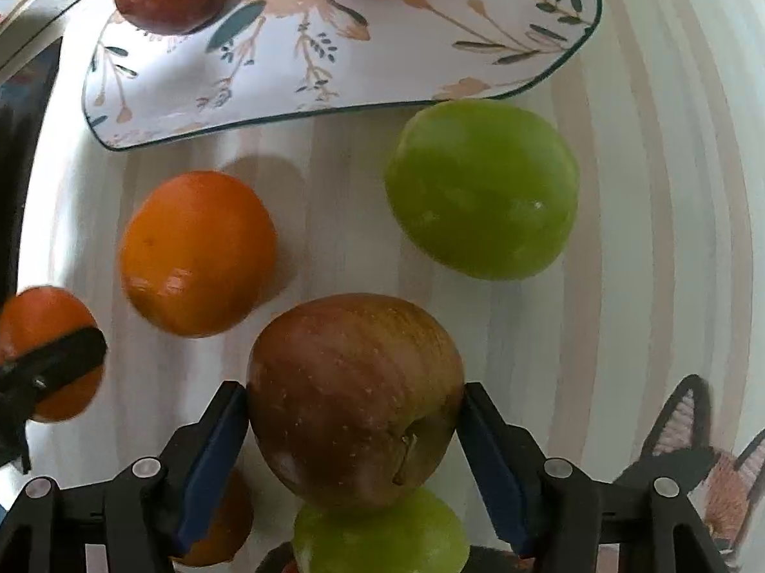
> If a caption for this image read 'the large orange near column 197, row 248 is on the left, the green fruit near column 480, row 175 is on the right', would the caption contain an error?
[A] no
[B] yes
A
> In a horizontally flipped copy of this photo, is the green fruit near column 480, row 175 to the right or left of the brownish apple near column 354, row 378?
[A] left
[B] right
A
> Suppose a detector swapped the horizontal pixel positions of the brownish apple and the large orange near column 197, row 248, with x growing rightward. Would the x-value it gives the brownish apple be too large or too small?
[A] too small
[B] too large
A
